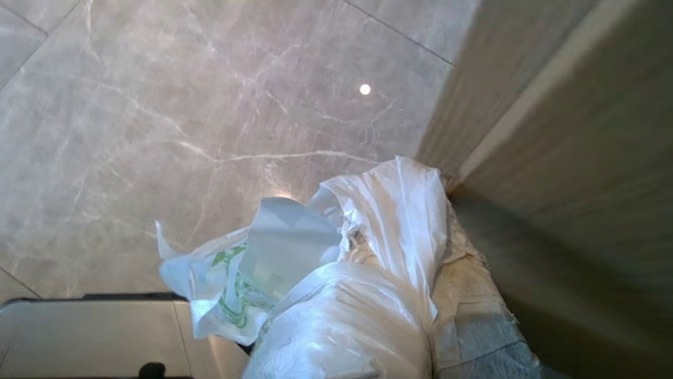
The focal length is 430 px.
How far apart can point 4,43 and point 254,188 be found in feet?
2.02

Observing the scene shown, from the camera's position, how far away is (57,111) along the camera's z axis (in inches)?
35.38

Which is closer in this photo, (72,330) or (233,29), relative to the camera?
(72,330)

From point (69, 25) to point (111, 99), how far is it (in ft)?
0.65

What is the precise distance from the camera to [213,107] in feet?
2.90

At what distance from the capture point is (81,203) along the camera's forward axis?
854 millimetres

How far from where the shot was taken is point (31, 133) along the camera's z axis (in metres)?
0.89

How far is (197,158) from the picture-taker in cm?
86.1

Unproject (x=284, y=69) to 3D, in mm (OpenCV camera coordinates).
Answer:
(-107, -244, 894)

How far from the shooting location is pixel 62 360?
1.769ft

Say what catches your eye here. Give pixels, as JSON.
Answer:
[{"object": "wooden panel", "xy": [633, 164]}, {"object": "trash bag", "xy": [335, 310]}]

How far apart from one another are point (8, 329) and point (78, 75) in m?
0.56

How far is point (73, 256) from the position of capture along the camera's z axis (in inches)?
32.75

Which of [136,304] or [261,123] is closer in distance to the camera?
[136,304]

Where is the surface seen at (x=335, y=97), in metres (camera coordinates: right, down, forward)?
(-0.002, -0.183, 0.875)

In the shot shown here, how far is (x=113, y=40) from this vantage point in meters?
0.93

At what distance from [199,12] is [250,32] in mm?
119
